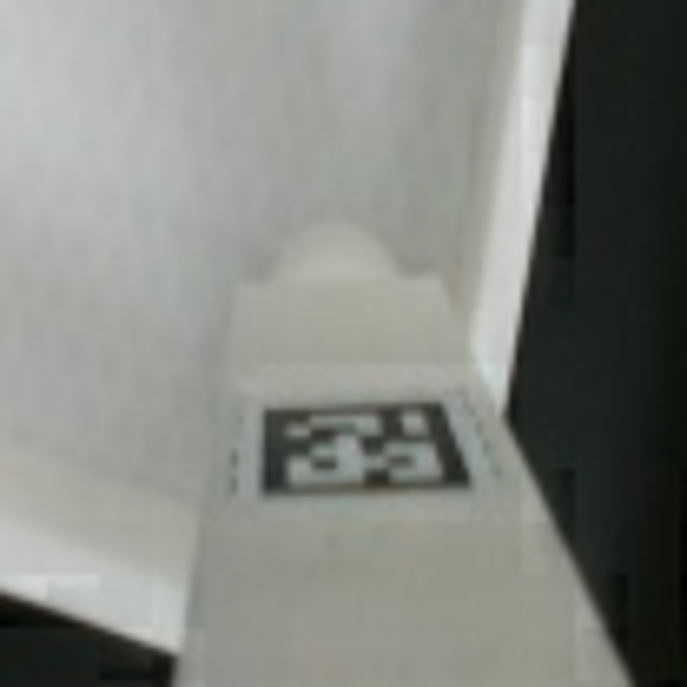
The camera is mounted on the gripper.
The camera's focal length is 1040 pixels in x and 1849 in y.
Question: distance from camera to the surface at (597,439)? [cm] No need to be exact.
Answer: Maybe 20 cm.

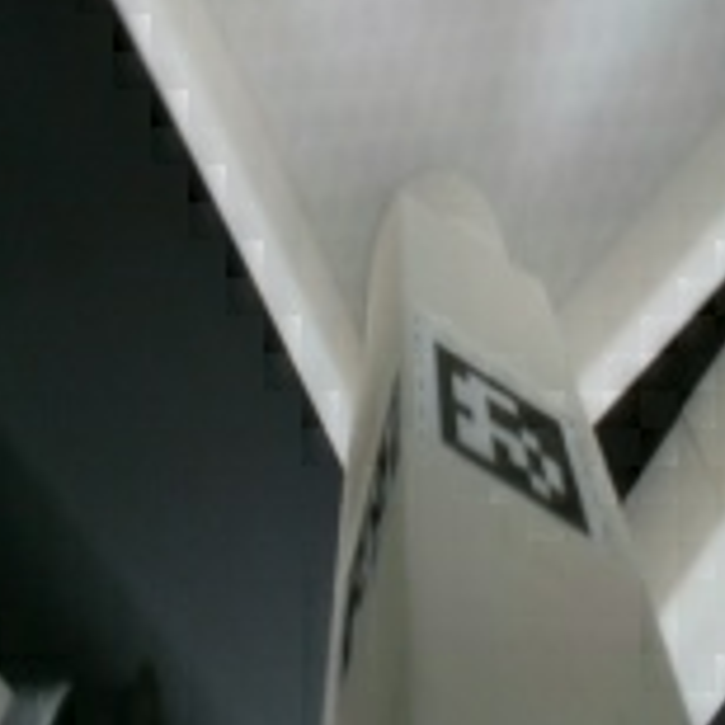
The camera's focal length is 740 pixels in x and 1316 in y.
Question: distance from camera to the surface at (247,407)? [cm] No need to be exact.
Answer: Maybe 19 cm.

